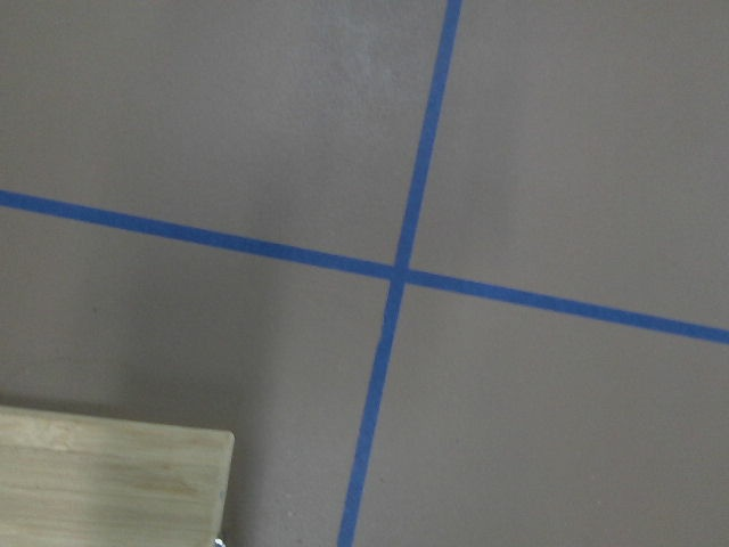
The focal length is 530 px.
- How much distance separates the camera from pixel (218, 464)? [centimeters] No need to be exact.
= 33
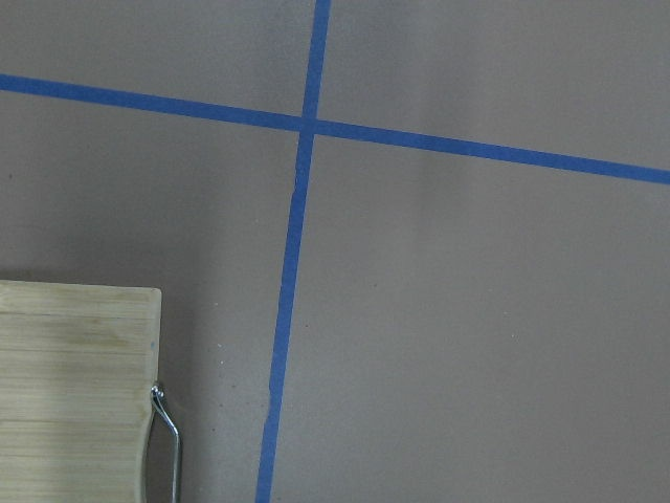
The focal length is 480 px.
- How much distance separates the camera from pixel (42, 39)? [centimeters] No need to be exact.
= 32
